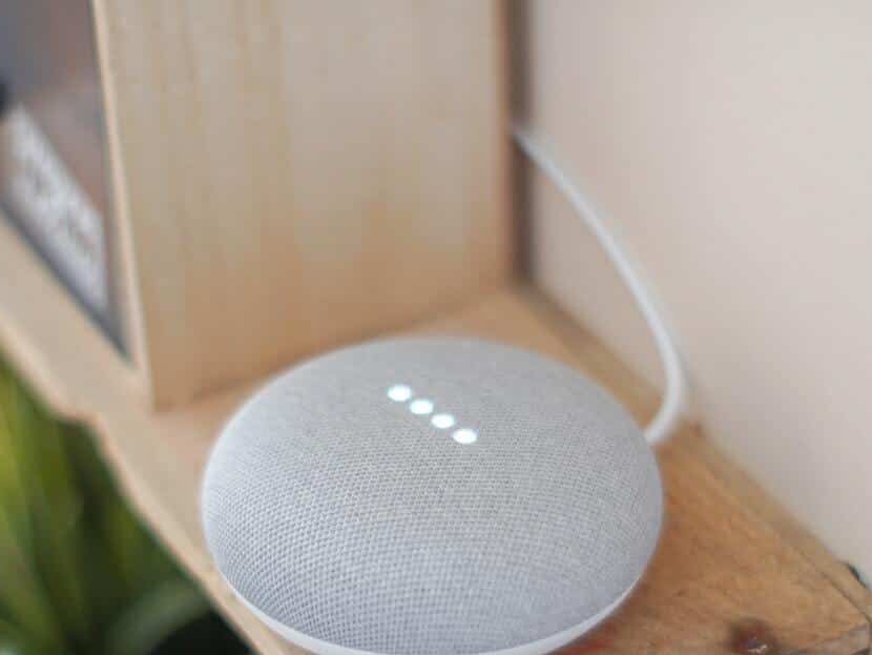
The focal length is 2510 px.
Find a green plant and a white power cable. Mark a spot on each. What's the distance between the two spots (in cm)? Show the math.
Green plant: pixel (34, 525), depth: about 75.4 cm
White power cable: pixel (630, 282), depth: about 61.7 cm
Gap in the image plane: about 17.5 cm
Depth gap = 75.4 - 61.7 = 13.7 cm
Total distance = sqrt(gap in the image plane^2 + depth gap^2) = sqrt(17.5^2 + 13.7^2) = 22.2 cm
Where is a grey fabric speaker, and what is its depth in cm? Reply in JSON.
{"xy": [432, 504], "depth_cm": 52.5}
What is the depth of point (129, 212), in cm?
59.5
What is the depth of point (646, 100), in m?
0.594
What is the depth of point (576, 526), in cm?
52.5
